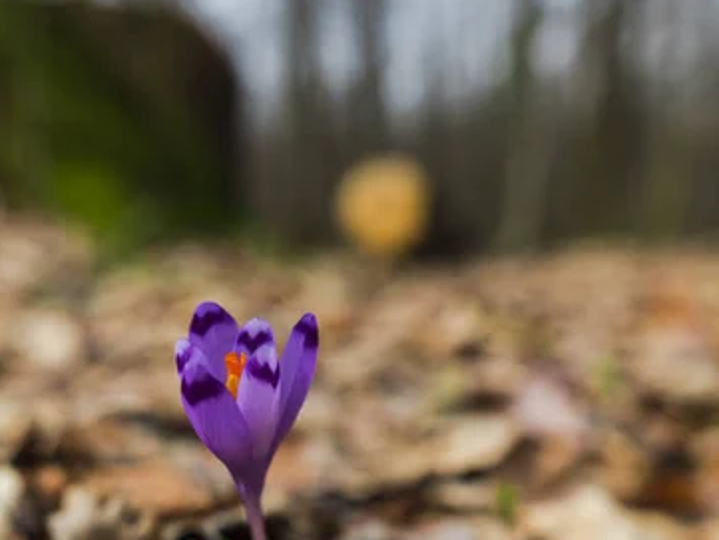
the depth at the crocus petal near x=297, y=373, in centimeters?
Answer: 25.0 cm
Camera-to-purple crocus flower near x=247, y=405 range, in centimeters?
Answer: 24.7 cm
